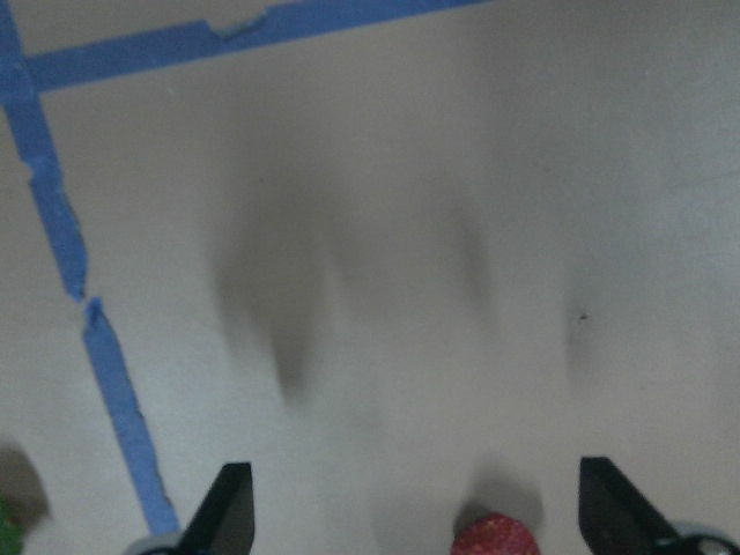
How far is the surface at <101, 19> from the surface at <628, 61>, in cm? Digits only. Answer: 15.4
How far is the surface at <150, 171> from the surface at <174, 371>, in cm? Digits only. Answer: 6.2
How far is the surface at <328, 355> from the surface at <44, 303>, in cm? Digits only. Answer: 8.6
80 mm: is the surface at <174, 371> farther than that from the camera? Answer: yes
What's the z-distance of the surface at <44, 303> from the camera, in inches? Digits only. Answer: 6.3
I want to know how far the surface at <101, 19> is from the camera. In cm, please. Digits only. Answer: 14.5
